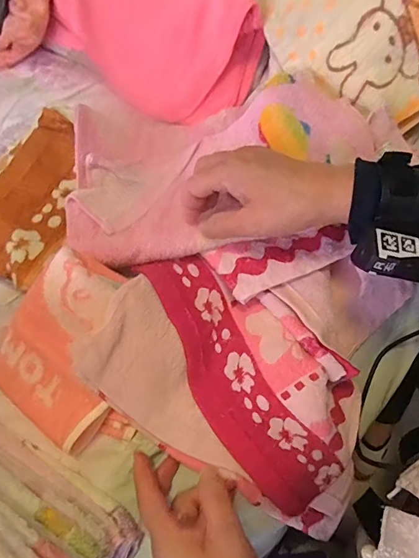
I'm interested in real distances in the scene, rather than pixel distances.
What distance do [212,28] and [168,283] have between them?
30.2 cm

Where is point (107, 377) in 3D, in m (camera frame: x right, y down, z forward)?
(-0.082, 0.082, 0.349)

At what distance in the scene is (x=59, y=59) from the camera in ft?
2.012

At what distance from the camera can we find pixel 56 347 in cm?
37.0

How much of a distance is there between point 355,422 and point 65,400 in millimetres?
279

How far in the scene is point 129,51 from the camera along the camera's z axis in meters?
0.566

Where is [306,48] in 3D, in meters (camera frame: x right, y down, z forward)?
(0.106, -0.239, 0.497)

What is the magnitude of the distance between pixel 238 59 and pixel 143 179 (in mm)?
180

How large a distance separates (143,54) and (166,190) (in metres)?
0.187

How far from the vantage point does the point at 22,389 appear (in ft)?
1.247

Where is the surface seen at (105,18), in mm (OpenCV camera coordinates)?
(-116, -291, 559)

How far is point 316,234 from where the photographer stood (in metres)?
0.420

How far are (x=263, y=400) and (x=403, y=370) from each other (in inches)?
8.21

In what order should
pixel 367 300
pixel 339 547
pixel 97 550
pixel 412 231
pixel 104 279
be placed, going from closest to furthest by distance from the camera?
pixel 97 550, pixel 412 231, pixel 104 279, pixel 367 300, pixel 339 547

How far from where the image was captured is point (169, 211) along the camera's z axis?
0.474 metres

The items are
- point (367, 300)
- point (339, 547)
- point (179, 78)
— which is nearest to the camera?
point (367, 300)

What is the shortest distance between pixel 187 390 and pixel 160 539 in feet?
0.408

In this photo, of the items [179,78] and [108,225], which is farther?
[179,78]

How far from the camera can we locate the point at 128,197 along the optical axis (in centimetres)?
46.6

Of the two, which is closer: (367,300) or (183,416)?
(183,416)

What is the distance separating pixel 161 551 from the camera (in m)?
0.283

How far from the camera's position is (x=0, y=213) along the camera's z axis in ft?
1.352

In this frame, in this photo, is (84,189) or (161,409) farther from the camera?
(84,189)
